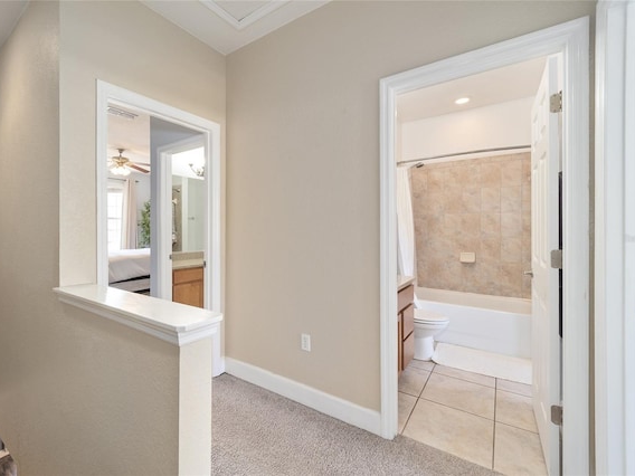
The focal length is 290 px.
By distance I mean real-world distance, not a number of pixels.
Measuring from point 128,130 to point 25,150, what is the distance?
8.88 ft

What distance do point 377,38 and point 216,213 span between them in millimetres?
1680

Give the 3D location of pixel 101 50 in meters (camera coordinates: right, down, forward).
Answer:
(-1.30, -1.12, 1.70)

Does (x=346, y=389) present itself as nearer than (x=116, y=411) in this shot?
No

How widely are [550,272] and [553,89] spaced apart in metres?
0.89

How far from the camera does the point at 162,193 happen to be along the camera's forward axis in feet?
10.0

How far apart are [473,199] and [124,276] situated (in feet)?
16.3

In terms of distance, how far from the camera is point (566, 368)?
1332mm

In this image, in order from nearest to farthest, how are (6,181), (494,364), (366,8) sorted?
(366,8) → (6,181) → (494,364)

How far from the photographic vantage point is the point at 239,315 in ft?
7.93

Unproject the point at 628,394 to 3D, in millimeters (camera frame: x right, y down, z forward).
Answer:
(1169, 592, 1149)

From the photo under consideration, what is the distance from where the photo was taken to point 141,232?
7157 millimetres

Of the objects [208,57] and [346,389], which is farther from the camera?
[208,57]

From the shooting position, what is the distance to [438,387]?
234cm

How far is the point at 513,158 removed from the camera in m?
3.60

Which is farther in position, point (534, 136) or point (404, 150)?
point (404, 150)

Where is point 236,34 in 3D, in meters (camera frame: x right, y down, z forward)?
(-0.63, -1.57, 2.23)

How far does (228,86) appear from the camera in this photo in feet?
8.13

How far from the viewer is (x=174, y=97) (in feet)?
6.94

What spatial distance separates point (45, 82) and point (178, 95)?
76cm

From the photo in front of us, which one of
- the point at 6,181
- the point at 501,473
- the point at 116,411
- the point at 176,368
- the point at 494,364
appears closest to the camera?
the point at 176,368

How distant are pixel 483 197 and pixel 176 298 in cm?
390

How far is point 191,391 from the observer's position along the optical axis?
910 millimetres
